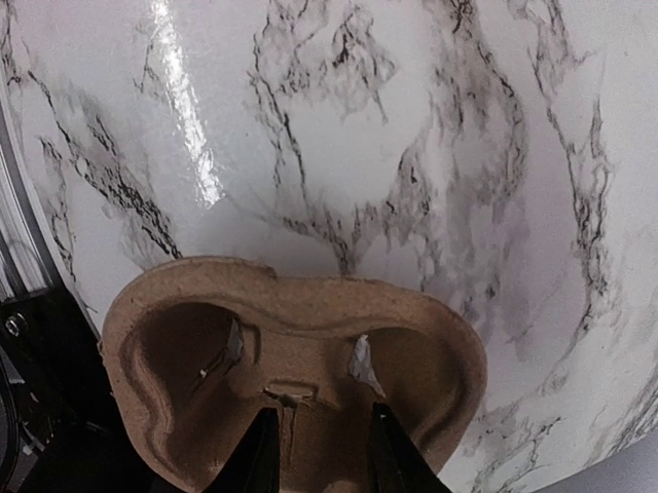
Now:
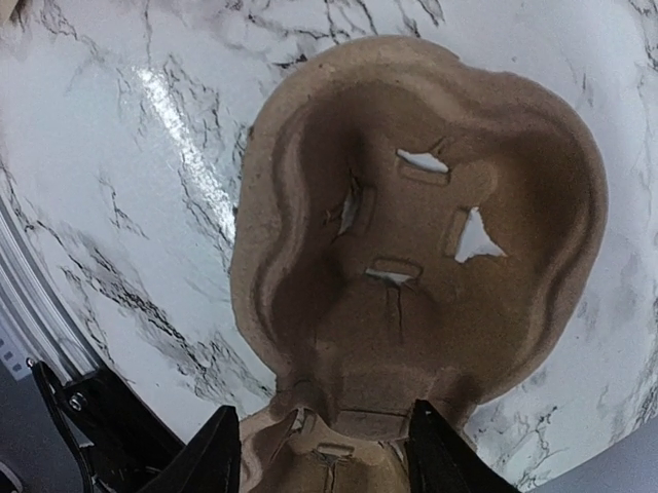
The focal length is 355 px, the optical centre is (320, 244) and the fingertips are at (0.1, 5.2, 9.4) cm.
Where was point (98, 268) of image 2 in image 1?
[92, 144]
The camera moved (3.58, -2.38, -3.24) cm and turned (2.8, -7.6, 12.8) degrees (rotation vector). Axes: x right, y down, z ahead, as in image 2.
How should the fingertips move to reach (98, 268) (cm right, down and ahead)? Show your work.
Match in image 1: (92, 144)
Lens distortion: too large to triangulate
Estimated depth ≈ 14.5 cm
Right of the camera ≈ -10.5 cm
Down from the camera ≈ 1.1 cm
Offset = (right, down, depth) − fingertips = (-10.5, 1.1, 14.5) − (0.1, 5.2, 9.4) = (-10.6, -4.1, 5.1) cm
If I closed now, would that point be between the fingertips? no
